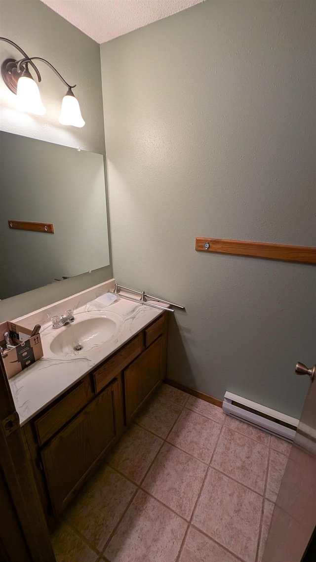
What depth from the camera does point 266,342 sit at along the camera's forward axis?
54.4 inches

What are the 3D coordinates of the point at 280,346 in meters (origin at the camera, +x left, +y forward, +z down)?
(-0.72, 1.35, 0.38)

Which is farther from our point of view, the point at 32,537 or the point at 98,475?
the point at 98,475

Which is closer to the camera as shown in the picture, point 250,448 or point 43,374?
point 43,374

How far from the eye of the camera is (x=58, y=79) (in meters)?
1.23

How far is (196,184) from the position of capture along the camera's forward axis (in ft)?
4.37

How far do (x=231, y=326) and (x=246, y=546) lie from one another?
1003mm

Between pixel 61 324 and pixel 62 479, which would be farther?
pixel 61 324

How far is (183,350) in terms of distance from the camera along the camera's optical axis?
5.62 ft

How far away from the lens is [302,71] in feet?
3.22

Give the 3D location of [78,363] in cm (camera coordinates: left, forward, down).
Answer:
(36, 104, 37)

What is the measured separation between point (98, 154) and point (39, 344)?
4.12 feet

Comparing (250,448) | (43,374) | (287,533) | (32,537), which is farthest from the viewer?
(250,448)

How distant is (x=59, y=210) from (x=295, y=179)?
128cm

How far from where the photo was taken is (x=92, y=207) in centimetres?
157

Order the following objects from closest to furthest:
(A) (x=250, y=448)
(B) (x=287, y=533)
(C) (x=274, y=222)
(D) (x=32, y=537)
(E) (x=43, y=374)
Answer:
1. (B) (x=287, y=533)
2. (D) (x=32, y=537)
3. (E) (x=43, y=374)
4. (C) (x=274, y=222)
5. (A) (x=250, y=448)

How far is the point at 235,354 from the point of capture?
59.3 inches

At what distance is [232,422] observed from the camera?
1.58 m

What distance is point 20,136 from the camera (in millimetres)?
1115

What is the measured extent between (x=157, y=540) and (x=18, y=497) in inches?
32.4

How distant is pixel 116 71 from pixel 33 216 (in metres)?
1.03

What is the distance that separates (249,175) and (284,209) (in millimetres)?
252

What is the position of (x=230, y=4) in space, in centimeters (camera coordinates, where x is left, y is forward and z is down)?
(-33, 105, -126)
